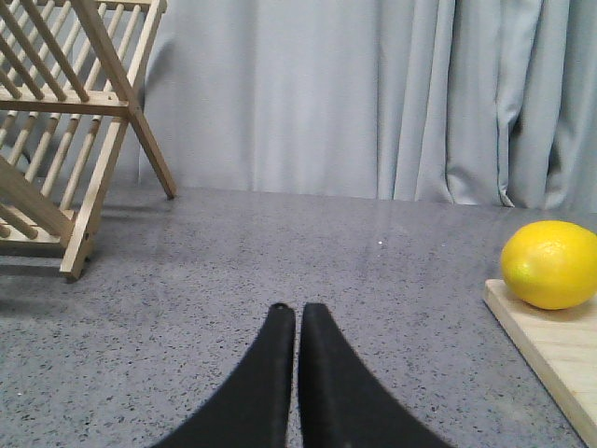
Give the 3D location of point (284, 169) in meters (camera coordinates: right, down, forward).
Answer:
(-0.022, -0.057, 0.727)

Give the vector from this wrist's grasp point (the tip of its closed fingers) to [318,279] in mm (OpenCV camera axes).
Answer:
(18, 36, 308)

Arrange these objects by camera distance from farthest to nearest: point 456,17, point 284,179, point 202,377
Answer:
point 284,179 > point 456,17 > point 202,377

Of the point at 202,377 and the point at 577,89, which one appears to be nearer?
the point at 202,377

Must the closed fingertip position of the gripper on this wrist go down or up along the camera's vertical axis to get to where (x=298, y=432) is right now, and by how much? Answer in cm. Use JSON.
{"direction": "down", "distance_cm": 8.9}

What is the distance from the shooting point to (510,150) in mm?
692

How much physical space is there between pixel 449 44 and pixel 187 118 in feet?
1.28

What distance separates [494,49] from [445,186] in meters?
0.20

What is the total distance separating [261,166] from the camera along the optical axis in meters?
0.73

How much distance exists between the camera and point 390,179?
2.360 ft

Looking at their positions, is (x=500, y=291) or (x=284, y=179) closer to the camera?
(x=500, y=291)

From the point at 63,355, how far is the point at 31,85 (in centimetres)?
28.2

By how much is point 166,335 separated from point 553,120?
0.60 meters

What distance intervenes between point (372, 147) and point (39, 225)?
1.566ft

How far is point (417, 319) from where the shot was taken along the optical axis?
0.36m

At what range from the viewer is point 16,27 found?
384 mm

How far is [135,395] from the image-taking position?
26.5 centimetres

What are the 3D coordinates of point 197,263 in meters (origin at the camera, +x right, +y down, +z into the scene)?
(-0.098, 0.056, 0.445)

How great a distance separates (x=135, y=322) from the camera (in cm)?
33.9

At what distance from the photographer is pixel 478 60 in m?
0.64

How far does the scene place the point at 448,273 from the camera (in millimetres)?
456

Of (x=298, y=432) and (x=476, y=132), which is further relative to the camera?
(x=476, y=132)

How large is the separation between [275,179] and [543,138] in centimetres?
39.8

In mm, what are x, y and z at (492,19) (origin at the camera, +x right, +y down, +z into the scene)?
(260, -249, 623)

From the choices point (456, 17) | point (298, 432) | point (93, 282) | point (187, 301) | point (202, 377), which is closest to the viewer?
point (298, 432)

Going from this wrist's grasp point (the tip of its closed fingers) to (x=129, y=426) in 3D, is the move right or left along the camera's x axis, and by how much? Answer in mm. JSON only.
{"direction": "left", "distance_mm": 88}

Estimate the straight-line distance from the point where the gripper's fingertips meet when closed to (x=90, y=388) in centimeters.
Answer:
20.6
